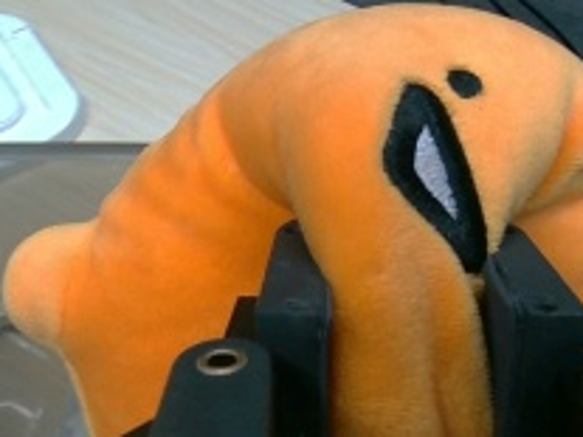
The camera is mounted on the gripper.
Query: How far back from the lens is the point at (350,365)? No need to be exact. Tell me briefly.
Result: The point at (350,365) sits 3 in from the camera.
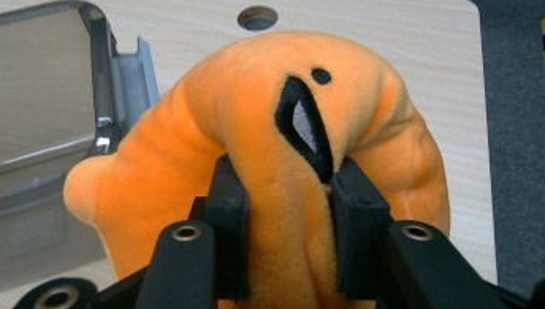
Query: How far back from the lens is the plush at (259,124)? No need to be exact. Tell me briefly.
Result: The plush at (259,124) sits 3 in from the camera.
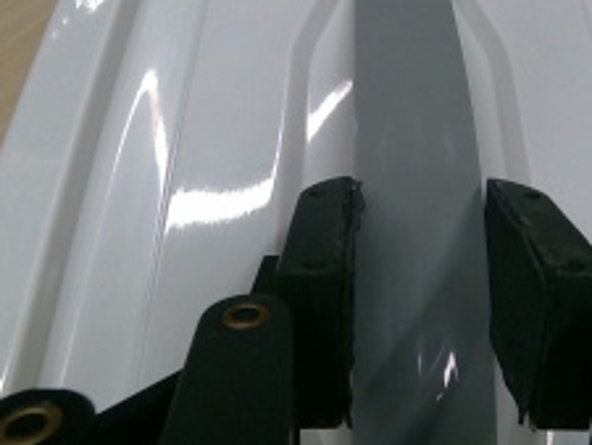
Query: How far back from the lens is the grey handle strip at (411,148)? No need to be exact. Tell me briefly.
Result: The grey handle strip at (411,148) sits 5 in from the camera.
